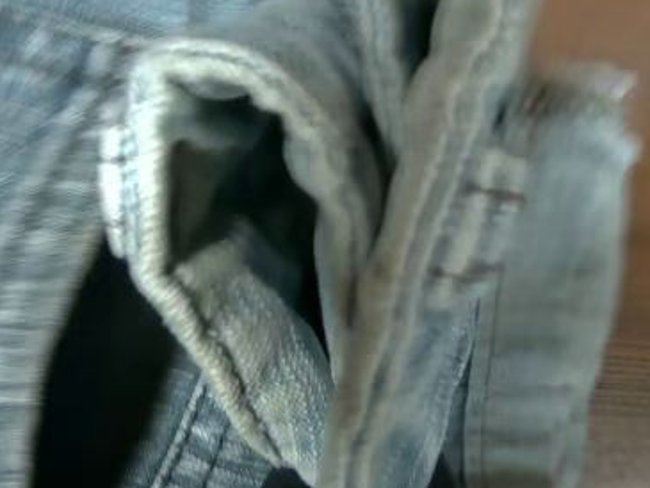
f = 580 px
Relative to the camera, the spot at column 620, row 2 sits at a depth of 0.202 m.
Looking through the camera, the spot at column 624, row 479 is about 0.229 m away.
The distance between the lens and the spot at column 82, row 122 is 0.169 m.
